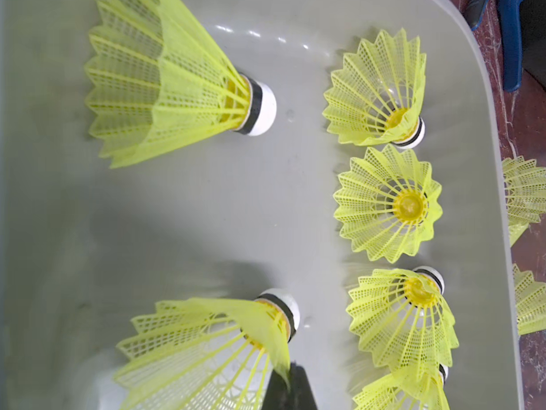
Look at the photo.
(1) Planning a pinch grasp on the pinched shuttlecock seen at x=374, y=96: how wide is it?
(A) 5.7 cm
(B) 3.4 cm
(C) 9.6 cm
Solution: (A) 5.7 cm
